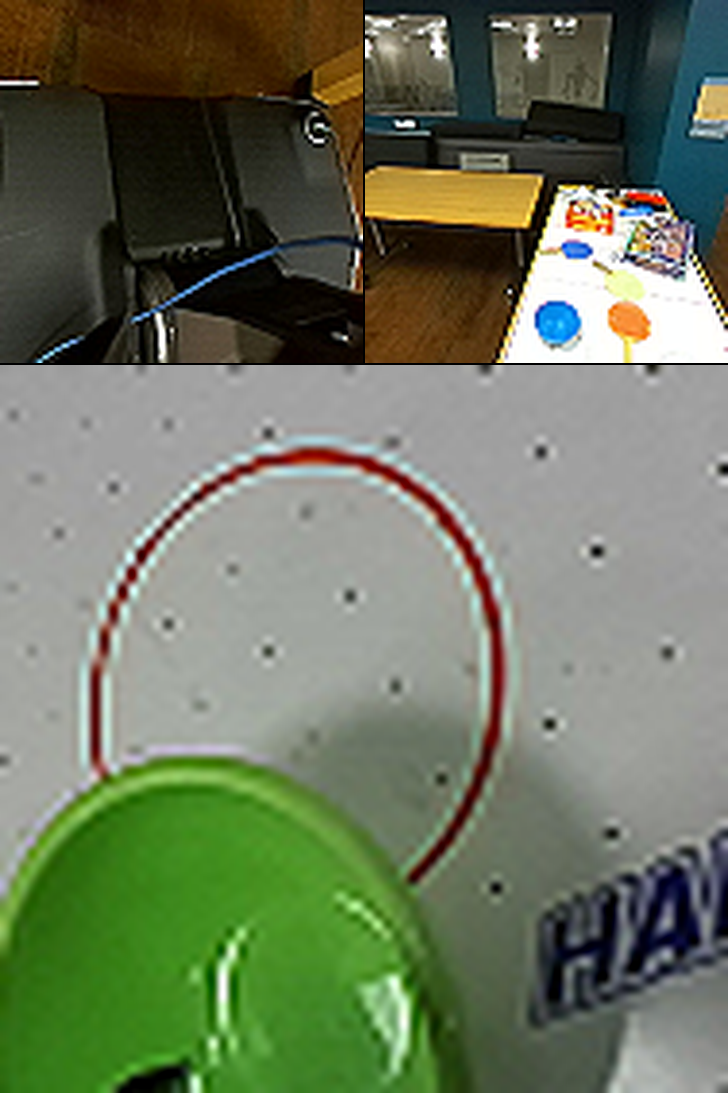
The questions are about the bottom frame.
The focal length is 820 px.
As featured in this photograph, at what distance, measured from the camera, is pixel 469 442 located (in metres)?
0.185

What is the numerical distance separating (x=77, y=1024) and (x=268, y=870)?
56 millimetres

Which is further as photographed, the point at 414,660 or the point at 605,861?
the point at 414,660

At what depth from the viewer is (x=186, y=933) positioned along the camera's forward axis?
0.192 m

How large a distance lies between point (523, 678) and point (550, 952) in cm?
5.6

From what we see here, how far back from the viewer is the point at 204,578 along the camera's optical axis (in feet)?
0.728

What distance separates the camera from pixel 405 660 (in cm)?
18.8

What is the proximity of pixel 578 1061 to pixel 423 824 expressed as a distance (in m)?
0.056

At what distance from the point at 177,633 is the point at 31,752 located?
0.224ft

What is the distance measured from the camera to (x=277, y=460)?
0.213 meters

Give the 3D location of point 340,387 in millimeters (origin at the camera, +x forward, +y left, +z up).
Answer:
(204, 6, 84)

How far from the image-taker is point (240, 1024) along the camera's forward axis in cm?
19.3

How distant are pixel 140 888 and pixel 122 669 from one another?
0.077 m

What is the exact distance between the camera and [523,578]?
6.92 inches

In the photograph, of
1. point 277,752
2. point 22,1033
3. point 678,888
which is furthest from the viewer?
point 277,752

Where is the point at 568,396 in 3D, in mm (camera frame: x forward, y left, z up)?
(174, -42, 69)

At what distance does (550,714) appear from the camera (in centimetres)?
17.0

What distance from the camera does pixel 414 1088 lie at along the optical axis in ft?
0.554

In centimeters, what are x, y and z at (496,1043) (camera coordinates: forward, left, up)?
(16.9, -2.7, -6.5)

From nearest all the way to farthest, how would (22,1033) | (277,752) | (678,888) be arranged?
(678,888)
(22,1033)
(277,752)

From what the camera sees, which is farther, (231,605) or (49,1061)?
(231,605)

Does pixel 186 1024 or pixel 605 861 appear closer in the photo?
pixel 605 861

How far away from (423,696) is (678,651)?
0.176 ft
